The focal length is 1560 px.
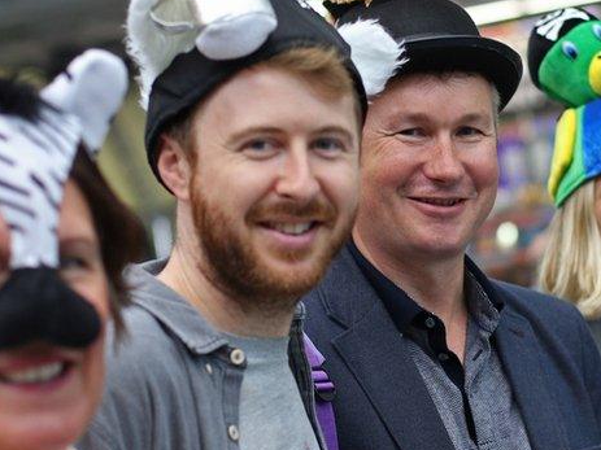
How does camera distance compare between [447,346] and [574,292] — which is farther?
[574,292]

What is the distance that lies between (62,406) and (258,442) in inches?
21.0

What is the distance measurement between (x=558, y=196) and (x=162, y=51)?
4.46 feet

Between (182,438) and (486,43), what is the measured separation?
0.99 meters

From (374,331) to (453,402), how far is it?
0.57 feet

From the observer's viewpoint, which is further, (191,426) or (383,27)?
(383,27)

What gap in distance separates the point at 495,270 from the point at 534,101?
8.76ft

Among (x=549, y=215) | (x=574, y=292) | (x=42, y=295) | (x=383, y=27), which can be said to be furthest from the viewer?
(x=549, y=215)

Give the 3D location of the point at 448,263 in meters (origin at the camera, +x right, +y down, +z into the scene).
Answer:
(0.25, 0.07, 2.61)

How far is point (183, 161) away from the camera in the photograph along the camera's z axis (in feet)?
6.65

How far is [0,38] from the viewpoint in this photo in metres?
16.4

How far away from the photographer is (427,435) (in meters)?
2.37

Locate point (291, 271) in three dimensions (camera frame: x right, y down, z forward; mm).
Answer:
(-11, 58, 1950)

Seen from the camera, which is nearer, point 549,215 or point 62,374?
point 62,374

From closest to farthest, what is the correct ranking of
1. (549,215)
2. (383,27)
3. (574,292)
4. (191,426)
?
1. (191,426)
2. (383,27)
3. (574,292)
4. (549,215)

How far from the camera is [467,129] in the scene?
2600 mm

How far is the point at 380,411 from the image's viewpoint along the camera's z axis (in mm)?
2366

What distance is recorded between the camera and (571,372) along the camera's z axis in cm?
268

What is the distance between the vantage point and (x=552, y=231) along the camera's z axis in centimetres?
320

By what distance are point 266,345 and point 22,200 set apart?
650 mm

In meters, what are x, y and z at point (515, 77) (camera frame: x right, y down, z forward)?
(0.37, -0.26, 2.69)

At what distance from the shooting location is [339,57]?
79.5 inches

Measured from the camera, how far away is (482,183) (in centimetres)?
258
